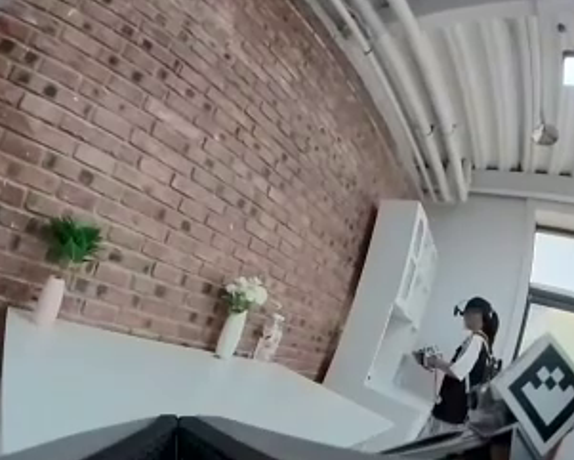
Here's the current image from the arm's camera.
The desk at (x=140, y=384) is at a depth of forty-seven centimetres.
The surface at (x=136, y=237) sits seventy-eight centimetres from the camera.
From the camera, the surface at (x=323, y=270) is more distant than the surface at (x=123, y=403) by one hundred thirty-two centimetres.
The camera is separated from the surface at (x=410, y=182) by two hundred ninety-seven centimetres.
The distance from the camera to the surface at (x=103, y=193) is sixty-nine centimetres.
